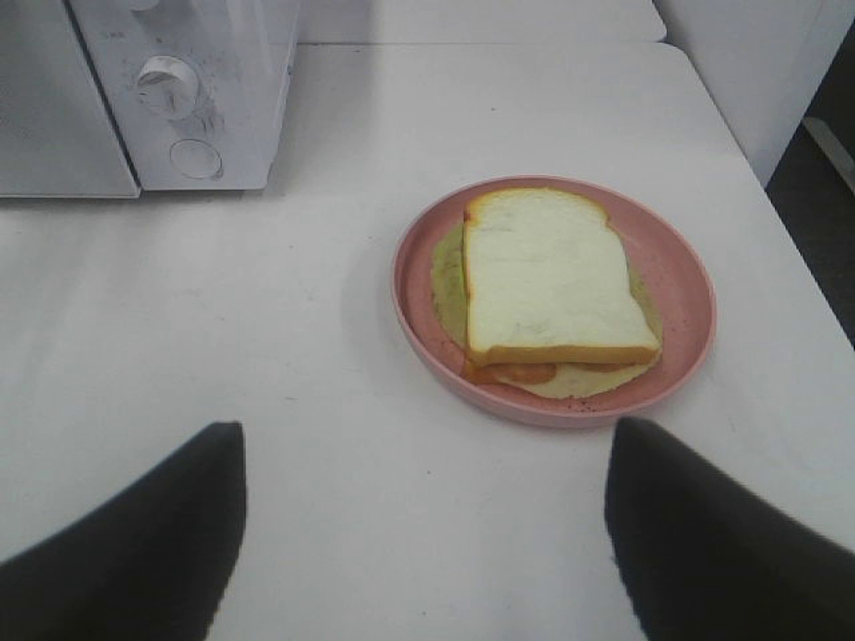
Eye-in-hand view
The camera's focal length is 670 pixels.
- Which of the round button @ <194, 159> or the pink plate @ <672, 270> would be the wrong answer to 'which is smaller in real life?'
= the pink plate
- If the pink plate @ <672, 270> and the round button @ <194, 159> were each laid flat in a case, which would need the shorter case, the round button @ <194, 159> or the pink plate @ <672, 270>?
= the round button
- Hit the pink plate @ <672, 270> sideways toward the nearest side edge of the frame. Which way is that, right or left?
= right
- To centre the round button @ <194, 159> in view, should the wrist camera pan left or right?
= left
